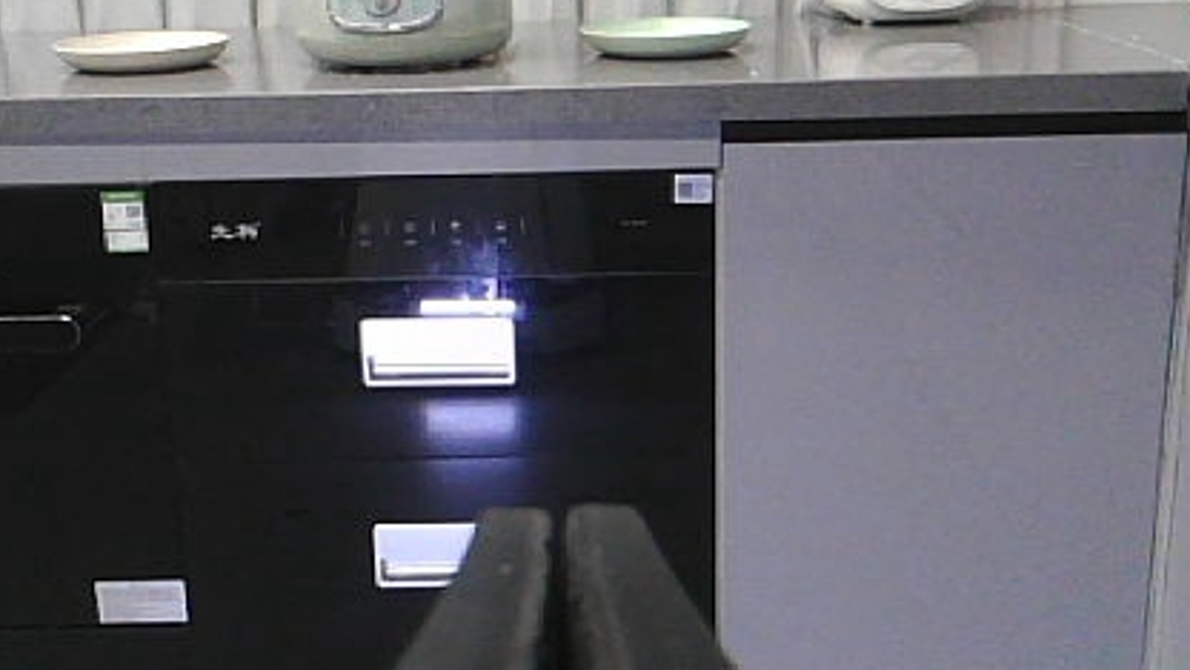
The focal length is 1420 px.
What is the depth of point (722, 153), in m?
1.438
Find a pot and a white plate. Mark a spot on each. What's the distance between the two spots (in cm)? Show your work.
Pot: pixel (419, 1), depth ≈ 149.6 cm
White plate: pixel (107, 52), depth ≈ 157.1 cm
Gap in the image plane ≈ 35.3 cm
Depth gap = 157.1 − 149.6 = 7.5 cm
Distance = √(gap in the image plane² + depth gap²) = √(35.3² + 7.5²) = 36.1 cm
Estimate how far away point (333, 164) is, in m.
1.454
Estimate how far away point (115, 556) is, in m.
1.586
